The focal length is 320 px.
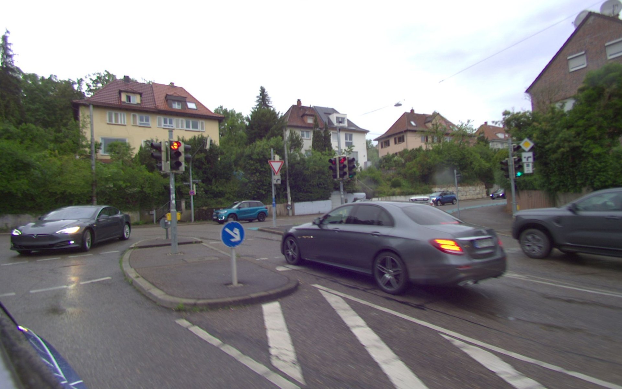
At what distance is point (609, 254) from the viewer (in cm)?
715

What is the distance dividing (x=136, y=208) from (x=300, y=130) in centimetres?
2741

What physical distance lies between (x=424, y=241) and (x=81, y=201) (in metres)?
27.5

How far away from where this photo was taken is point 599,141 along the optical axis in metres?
12.8

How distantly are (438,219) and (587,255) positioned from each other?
480 cm

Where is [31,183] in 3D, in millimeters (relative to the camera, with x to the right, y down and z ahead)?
(-22124, -775, 26085)

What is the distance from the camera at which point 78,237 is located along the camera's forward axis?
10052 mm

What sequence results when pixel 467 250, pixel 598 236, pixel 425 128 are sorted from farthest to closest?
1. pixel 425 128
2. pixel 598 236
3. pixel 467 250

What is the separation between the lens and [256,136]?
4301 cm

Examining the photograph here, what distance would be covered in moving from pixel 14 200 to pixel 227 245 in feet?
66.3

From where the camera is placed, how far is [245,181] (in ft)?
108

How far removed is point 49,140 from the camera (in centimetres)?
3021

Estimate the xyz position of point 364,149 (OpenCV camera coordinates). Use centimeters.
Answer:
(982, -709, 5426)

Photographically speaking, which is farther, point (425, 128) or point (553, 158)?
point (425, 128)

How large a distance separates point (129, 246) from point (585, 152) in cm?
1782

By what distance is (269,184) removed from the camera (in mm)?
34184

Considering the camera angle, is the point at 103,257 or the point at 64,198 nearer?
the point at 103,257

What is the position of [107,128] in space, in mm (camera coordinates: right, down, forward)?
(-21520, -6767, 34947)

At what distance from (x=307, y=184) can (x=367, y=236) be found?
31.1 m

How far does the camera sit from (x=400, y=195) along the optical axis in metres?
43.9

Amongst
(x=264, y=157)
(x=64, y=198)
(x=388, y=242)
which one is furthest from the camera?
(x=264, y=157)

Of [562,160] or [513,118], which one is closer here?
[562,160]

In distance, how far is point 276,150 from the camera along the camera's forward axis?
37.2 metres
